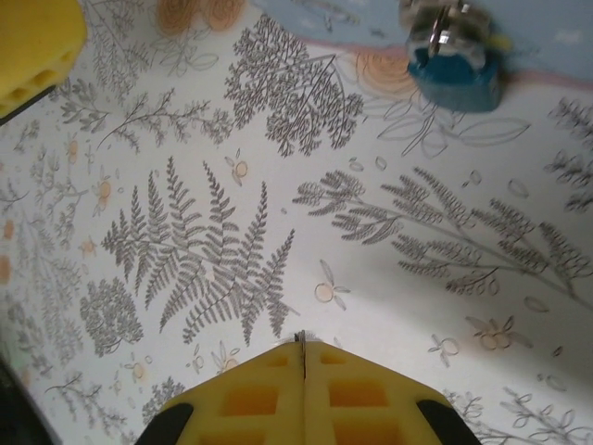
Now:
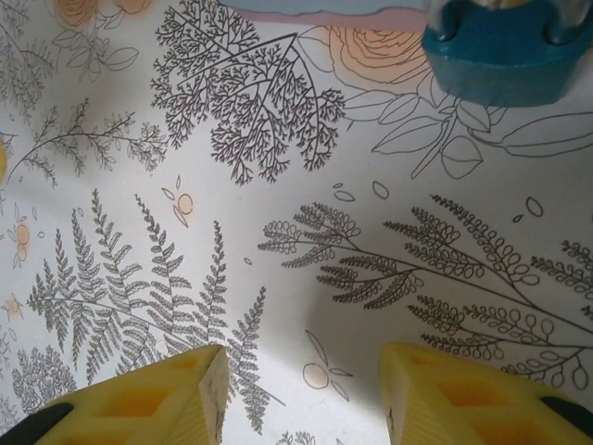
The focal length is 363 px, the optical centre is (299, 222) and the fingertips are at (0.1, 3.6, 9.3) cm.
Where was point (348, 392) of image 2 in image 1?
[346, 303]
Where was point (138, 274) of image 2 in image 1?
[198, 221]
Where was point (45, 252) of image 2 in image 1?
[122, 204]
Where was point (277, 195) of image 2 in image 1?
[310, 164]
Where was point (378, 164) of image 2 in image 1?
[381, 146]
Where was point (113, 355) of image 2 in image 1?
[169, 283]
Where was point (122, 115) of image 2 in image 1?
[200, 102]
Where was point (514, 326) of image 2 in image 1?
[457, 255]
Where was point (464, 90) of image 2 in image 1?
[438, 100]
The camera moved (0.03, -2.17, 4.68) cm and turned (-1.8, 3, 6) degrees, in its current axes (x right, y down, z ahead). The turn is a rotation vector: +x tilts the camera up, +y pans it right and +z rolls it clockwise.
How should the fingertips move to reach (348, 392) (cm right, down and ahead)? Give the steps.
Same point in image 1: (346, 303)
Lens distortion: small
With the camera's turn undone = (346, 303) rotated by (1.8, -3, -6) degrees = (334, 286)
Disparity in y = 286 - 392 = -106 px
Pixels from centre = 286 - 222 = 64 px
Depth = (focal length * move down - pixels from centre * move ahead) / disparity = (363 * (-2.17) - 64 * 4.68) / (-106) = (-787.71 - 299.52) / (-106) = -1087.23 / (-106) = 10.3 cm
Right of the camera = (x - centre x) * depth / focal length = (348 - 299) * 10.3 / 363 = 1.4 cm
Down from the camera = (y - centre y) * depth / focal length = (392 - 222) * 10.3 / 363 = 4.8 cm
From the fingertips = (right, down, depth) - fingertips = (1.4, 4.8, 10.3) - (0.1, 3.6, 9.3) = (1.3, 1.2, 1.0) cm
Between the fingers? maybe
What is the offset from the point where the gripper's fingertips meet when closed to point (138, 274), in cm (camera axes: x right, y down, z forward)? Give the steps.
Same point in image 1: (198, 221)
Lens distortion: small
With the camera's turn undone = (198, 221) rotated by (1.8, -3, -6) degrees = (177, 221)
Disparity in y = 221 - 274 = -53 px
Pixels from centre = 221 - 222 = -1 px
Depth = (focal length * move down - pixels from centre * move ahead) / disparity = (363 * (-2.17) - (-1) * 4.68) / (-53) = (-787.71 - (-4.68)) / (-53) = -783.03 / (-53) = 14.8 cm
Right of the camera = (x - centre x) * depth / focal length = (138 - 299) * 14.8 / 363 = -6.6 cm
Down from the camera = (y - centre y) * depth / focal length = (274 - 222) * 14.8 / 363 = 2.1 cm
From the fingertips = (right, down, depth) - fingertips = (-6.6, 2.1, 14.8) - (0.1, 3.6, 9.3) = (-6.7, -1.5, 5.5) cm
Between the fingers? no
